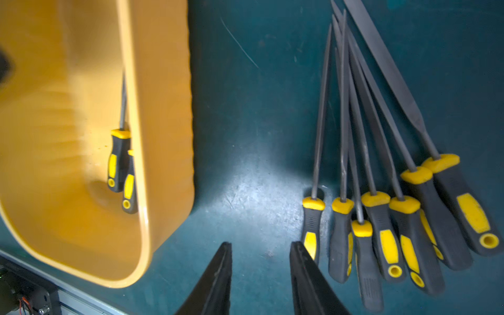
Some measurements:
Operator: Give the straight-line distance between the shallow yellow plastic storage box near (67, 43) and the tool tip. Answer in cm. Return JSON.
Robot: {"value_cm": 25.5}
